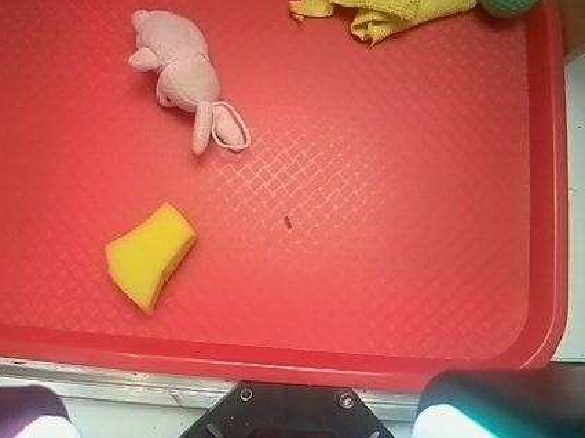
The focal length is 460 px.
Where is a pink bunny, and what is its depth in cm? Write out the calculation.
Location: (174, 50)
Opposite edges: (138, 11), (238, 149)
Span in the image = √((238 - 138)² + (149 - 11)²) = 170 px
True span ≈ 10.6 cm
Depth = focal length · true span / span in the image = 460 · 10.6 / 170 = 28.7 cm
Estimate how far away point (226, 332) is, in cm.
28.3
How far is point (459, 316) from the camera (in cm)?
28.1
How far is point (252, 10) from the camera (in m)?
0.298
